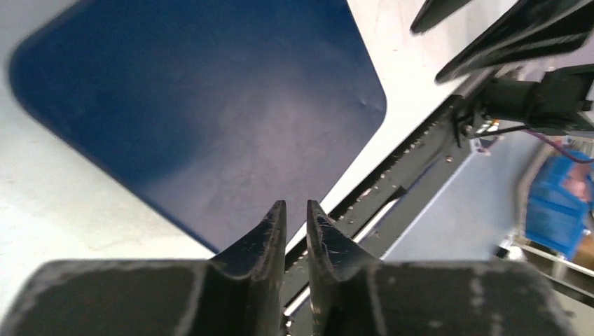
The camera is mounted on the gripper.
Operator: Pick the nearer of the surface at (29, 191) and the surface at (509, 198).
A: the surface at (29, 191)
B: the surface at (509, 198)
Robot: A
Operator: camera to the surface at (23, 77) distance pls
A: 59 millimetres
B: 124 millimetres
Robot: B
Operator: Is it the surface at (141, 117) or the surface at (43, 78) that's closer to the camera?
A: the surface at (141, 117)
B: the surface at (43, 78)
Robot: B
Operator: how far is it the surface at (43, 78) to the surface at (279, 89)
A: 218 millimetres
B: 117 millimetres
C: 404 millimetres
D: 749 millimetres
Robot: B
